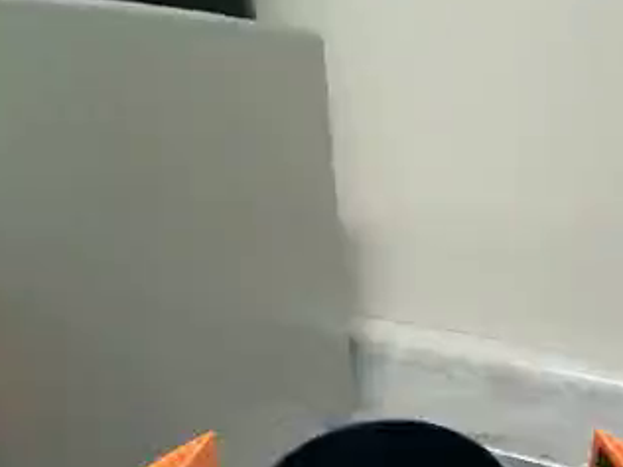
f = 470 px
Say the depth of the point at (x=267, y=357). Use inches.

Approx. 11.4 in

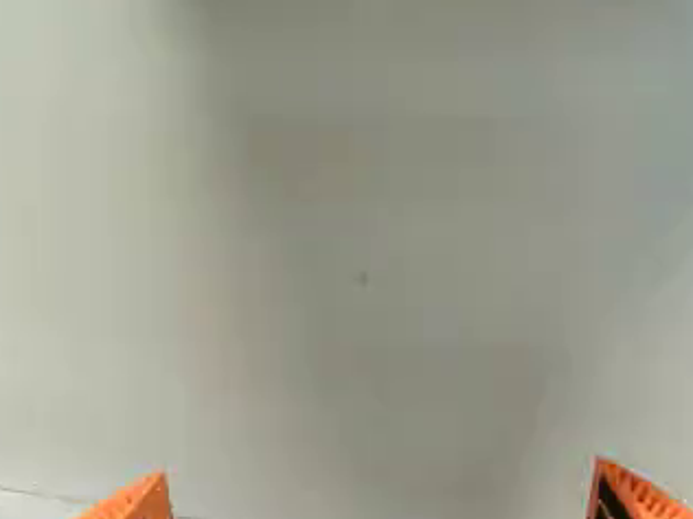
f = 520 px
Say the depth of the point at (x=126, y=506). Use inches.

Approx. 5.7 in

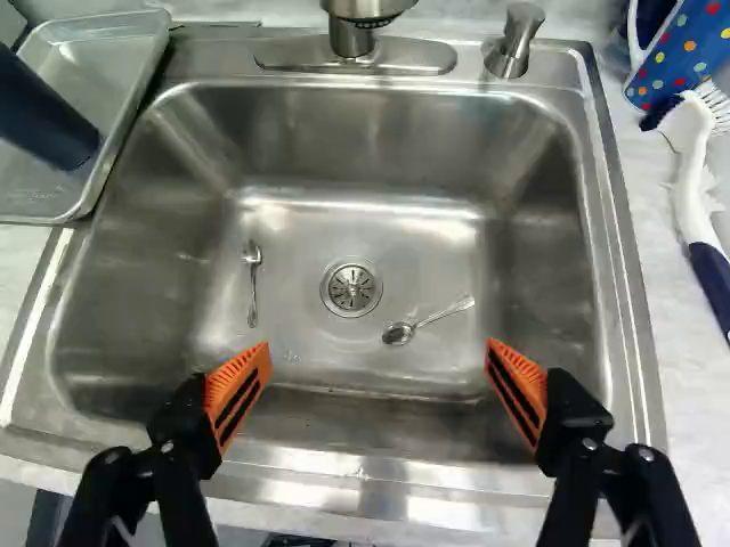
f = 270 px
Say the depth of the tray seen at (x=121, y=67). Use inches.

Approx. 14.0 in

